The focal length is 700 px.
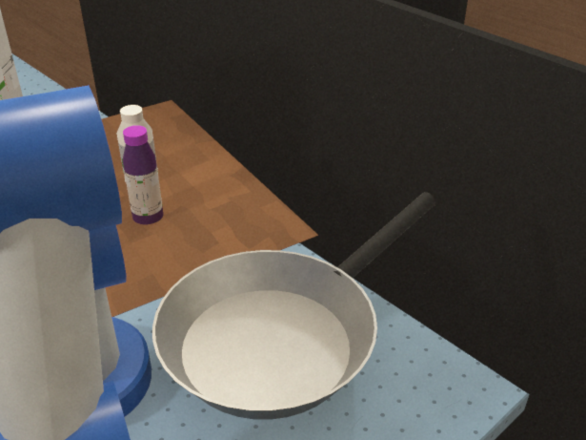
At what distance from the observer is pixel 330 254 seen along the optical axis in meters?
1.485

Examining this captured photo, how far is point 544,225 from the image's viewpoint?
1.045 metres

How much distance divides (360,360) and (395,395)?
0.054m

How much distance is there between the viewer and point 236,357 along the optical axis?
763mm

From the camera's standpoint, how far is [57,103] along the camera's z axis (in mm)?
496

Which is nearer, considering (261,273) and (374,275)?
(261,273)

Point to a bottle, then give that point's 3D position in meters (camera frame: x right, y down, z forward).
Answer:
[141,177], at (-0.197, -0.056, 0.917)

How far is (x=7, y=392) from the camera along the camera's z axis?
1.636 feet

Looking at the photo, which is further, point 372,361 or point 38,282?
point 372,361

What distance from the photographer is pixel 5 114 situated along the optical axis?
0.484m

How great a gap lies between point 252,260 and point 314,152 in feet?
1.882

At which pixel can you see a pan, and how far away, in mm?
(272, 326), 801 mm

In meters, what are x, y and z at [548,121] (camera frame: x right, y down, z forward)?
(0.353, -0.135, 0.970)

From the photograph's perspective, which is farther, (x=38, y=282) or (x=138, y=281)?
(x=138, y=281)

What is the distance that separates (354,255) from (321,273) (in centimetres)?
4.5

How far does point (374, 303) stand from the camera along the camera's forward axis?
33.02 inches

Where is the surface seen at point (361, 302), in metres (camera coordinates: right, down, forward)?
(0.077, 0.092, 0.784)

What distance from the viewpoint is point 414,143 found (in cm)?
117.5

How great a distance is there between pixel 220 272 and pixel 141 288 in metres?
0.104
